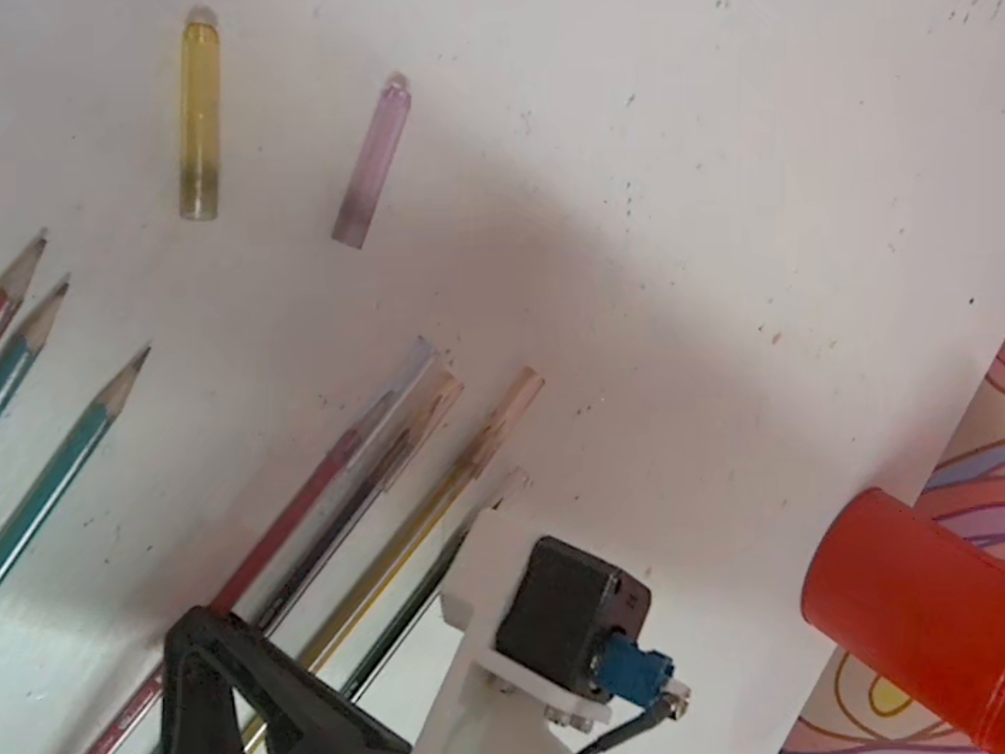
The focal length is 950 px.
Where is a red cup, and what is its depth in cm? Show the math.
Position in the image: (914, 597)
Opposite edges: (902, 686), (985, 552)
Size in the image = √((985 - 902)² + (686 - 552)²) = 158 px
Real size ≈ 9.6 cm
Depth = focal length · real size / size in the image = 950 · 9.6 / 158 = 57.7 cm
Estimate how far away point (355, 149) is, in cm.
29.1
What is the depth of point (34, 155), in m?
0.232
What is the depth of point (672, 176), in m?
0.399
